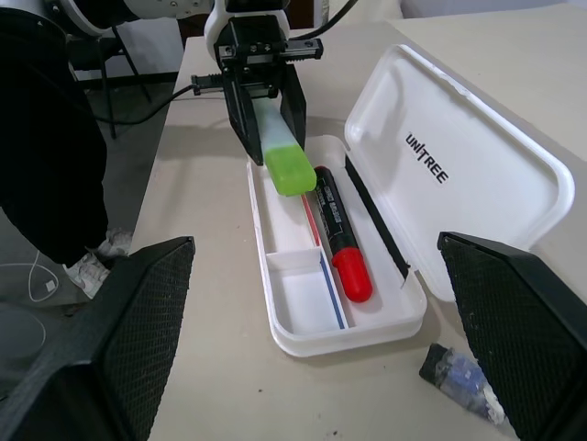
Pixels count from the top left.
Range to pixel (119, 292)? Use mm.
The depth is 66 mm.

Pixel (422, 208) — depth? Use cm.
About 23 cm.

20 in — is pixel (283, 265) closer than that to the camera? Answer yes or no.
Yes

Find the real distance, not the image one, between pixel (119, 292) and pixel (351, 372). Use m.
0.15 m or so.

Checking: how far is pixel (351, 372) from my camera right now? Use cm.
About 19 cm from the camera.

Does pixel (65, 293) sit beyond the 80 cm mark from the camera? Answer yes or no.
Yes

